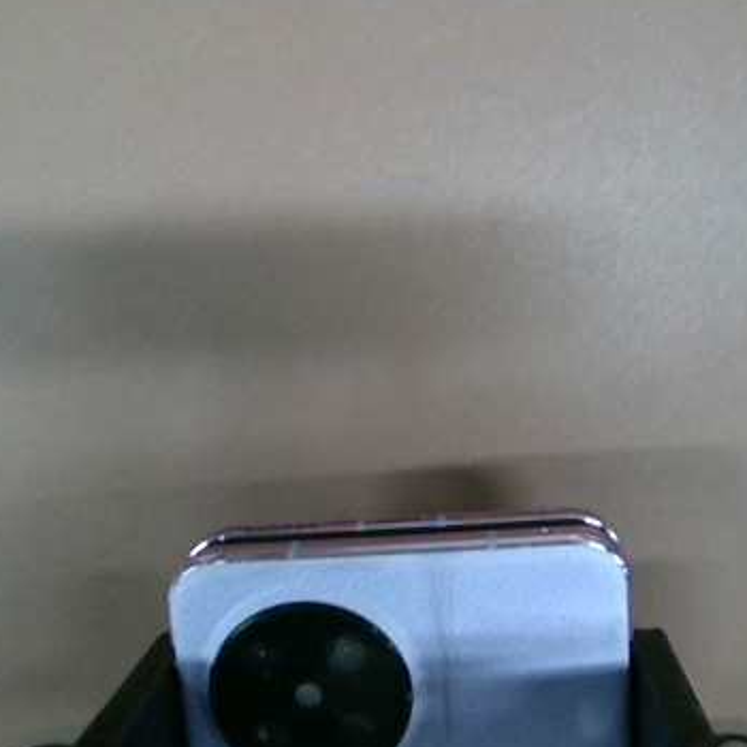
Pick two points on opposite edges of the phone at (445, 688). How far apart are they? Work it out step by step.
Actual span ≈ 7.1 cm
Endpoints: (183, 692), (627, 686)
Span in pixels = √((627 - 183)² + (692 - 686)²) = 444 px
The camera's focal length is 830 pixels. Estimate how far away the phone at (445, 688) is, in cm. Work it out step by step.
Distance = focal length × actual span / span in pixels = 830 × 7.1 / 444 = 13.3 cm
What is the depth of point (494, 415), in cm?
18.0
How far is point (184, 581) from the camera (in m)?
0.129
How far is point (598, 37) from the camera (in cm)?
17.3
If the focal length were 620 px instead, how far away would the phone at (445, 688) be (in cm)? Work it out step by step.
Distance = focal length × actual span / span in pixels = 620 × 7.1 / 444 = 9.9 cm
